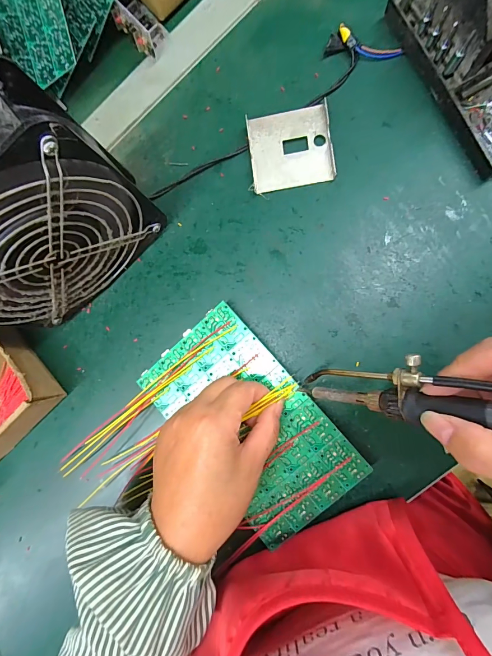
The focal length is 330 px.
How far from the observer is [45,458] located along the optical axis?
0.322 m

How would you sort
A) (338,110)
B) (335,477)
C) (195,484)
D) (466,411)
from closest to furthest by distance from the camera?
1. (466,411)
2. (195,484)
3. (335,477)
4. (338,110)

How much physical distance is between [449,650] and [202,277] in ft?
0.943

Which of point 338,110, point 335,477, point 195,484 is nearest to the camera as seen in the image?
point 195,484

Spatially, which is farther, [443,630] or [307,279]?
[307,279]

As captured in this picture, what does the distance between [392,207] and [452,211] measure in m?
0.046

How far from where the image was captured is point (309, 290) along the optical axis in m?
0.281

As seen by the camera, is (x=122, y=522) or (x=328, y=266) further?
(x=328, y=266)

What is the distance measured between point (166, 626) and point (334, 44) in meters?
0.434

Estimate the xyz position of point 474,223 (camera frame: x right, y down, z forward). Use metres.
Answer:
(0.180, -0.082, 0.263)

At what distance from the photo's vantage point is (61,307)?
286 mm

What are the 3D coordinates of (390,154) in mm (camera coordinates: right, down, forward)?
(119, -143, 276)

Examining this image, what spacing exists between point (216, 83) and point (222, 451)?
0.317m

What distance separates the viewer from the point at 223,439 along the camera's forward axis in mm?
203

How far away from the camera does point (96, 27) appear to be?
0.312 meters

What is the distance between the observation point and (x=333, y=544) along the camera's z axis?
247mm

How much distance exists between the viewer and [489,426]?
16.3 cm

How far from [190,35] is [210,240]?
0.201 m

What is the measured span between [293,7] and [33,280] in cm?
32.4

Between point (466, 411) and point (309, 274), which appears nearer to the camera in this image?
point (466, 411)

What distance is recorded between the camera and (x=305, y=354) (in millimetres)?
280

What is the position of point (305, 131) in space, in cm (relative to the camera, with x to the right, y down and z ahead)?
(5.1, -16.8, 28.5)

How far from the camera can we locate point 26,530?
32.1 centimetres
